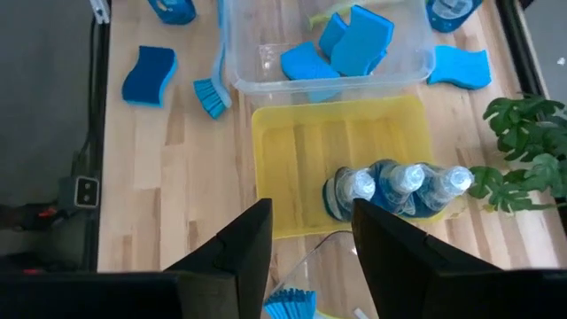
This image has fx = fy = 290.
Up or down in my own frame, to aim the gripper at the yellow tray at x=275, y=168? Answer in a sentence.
To aim directly at the yellow tray at x=275, y=168, the end effector must shift, in its own frame, down.
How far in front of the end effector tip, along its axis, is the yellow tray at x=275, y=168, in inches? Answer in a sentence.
The axial distance from the jaws to the yellow tray at x=275, y=168 is 13 in.
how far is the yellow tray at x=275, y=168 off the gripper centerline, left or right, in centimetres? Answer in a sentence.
The side-to-side move that centers the gripper on the yellow tray at x=275, y=168 is 3 cm left.
